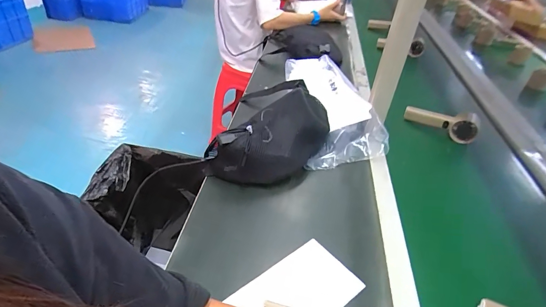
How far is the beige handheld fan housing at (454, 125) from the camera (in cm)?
79.2
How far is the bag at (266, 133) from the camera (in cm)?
65.5
